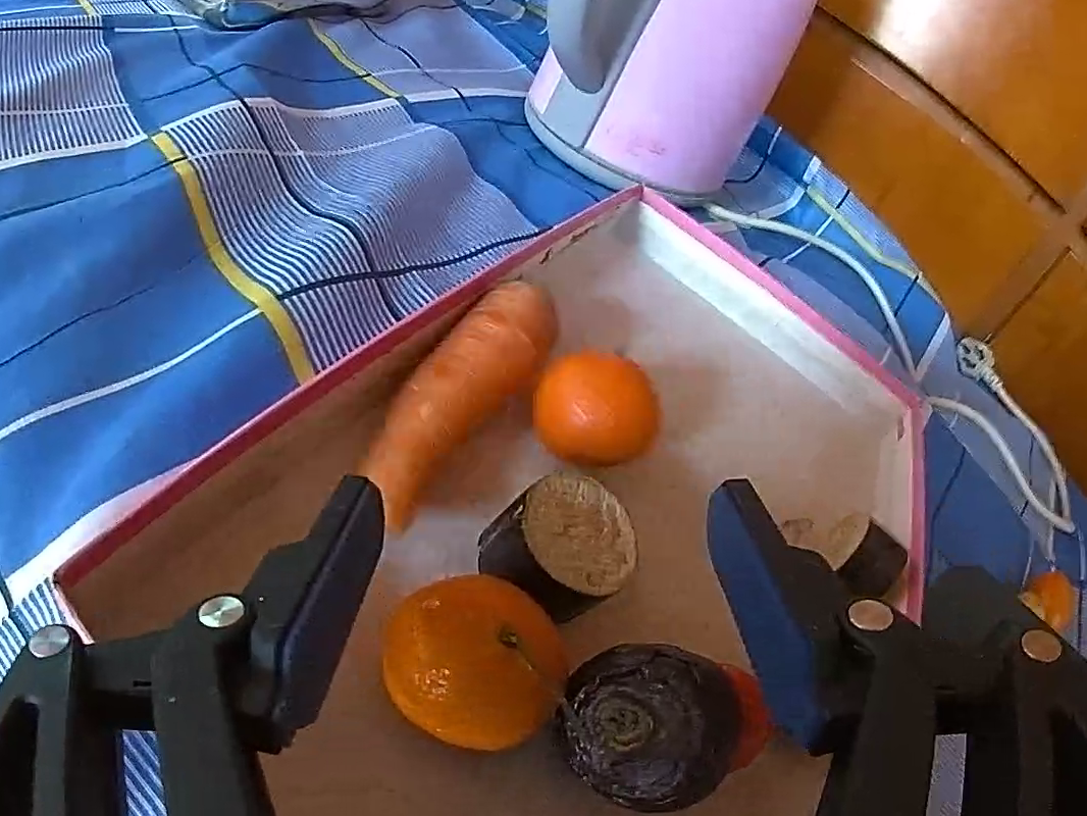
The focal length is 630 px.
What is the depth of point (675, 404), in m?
0.241
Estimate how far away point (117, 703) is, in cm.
5.7
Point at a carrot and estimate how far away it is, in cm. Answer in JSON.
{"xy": [495, 349], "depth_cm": 18.1}
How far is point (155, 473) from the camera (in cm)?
12.9
